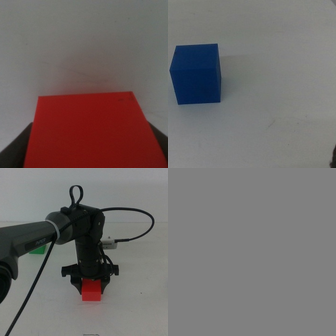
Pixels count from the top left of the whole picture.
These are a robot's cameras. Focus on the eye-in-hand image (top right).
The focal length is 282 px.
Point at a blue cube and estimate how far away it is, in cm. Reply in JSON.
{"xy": [195, 73], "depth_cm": 30.4}
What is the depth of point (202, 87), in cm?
31.8
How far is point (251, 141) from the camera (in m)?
0.284
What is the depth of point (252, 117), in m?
0.311
